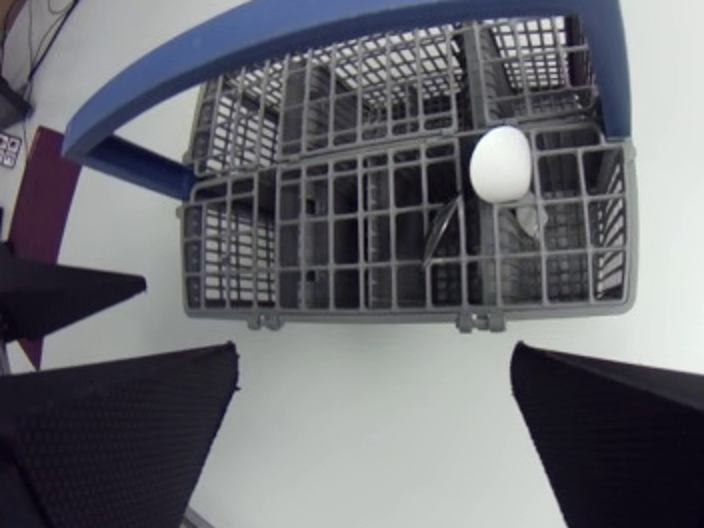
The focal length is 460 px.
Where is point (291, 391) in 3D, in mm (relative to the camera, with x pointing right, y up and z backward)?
(-48, -99, -343)

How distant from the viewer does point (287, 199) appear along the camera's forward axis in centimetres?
21.5

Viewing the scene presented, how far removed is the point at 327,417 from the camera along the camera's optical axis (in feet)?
1.069

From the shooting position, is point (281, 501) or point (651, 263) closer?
point (651, 263)

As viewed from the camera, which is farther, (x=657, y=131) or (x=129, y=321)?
(x=129, y=321)

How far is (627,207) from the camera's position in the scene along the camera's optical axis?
14.0 centimetres

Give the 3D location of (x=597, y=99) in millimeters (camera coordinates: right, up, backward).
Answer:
(91, 61, -144)

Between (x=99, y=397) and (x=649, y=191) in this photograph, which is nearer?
(x=99, y=397)

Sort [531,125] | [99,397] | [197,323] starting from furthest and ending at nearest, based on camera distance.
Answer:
[197,323] > [531,125] > [99,397]

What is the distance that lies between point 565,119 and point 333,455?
0.277 metres

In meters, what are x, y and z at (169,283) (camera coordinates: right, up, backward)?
(-0.178, -0.020, -0.419)

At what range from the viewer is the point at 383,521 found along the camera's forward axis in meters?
0.297

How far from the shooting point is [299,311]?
201 millimetres

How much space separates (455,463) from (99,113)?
282 mm

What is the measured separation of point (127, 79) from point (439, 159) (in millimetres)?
121

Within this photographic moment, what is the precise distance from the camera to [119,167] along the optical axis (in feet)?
0.620

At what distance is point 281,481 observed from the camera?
34.0 centimetres

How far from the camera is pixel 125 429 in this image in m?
0.058

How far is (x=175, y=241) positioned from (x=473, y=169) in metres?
0.350

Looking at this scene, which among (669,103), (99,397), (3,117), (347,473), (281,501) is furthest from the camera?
(3,117)

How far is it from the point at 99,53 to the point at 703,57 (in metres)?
0.747

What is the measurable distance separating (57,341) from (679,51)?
0.747 metres

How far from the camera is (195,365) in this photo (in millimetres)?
81
